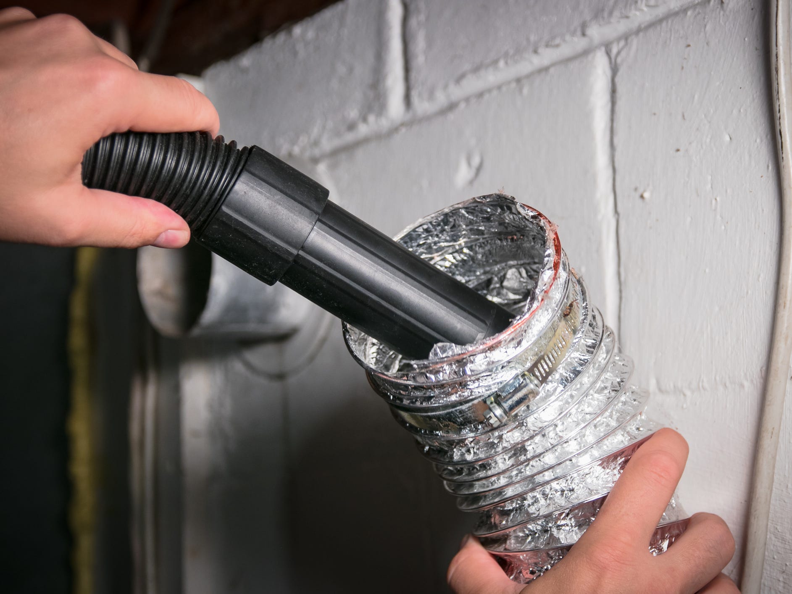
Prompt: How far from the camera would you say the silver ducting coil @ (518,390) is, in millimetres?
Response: 400 millimetres, roughly.

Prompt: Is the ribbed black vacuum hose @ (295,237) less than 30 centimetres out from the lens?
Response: No

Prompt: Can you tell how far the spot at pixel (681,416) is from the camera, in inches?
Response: I'd say 19.4 inches.

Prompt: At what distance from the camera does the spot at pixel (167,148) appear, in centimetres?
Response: Estimated at 36.9 centimetres.

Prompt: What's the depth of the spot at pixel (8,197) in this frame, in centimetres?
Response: 34.9 centimetres.

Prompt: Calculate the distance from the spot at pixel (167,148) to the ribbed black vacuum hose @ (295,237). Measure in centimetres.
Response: The distance is about 6.9 centimetres.

